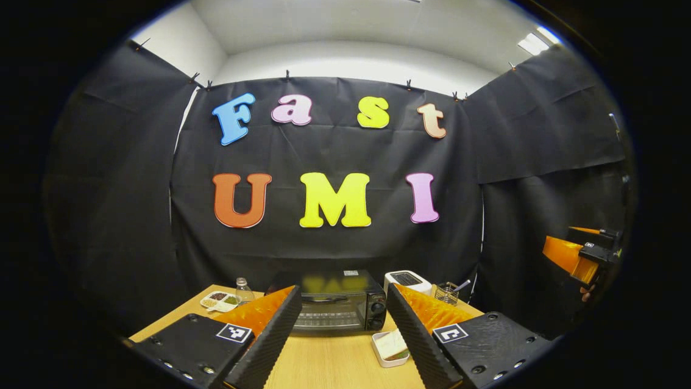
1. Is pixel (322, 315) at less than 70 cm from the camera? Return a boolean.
True
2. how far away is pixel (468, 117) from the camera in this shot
102.1 cm from the camera.
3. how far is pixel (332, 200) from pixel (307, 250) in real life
Looks like 28.9 cm.
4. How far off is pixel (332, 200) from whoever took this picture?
Pixel (332, 200) sits about 91.0 cm away.
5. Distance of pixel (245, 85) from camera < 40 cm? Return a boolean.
False
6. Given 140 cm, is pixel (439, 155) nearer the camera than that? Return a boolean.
True
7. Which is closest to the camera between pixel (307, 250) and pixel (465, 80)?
It's pixel (307, 250).
